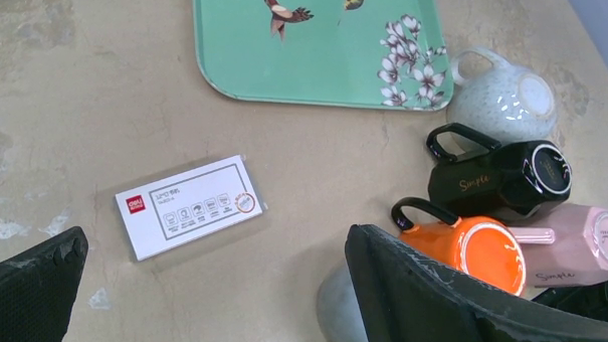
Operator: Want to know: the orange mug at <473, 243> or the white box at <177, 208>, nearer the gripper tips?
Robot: white box
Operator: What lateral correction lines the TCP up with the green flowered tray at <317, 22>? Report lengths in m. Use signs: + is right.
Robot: +0.086
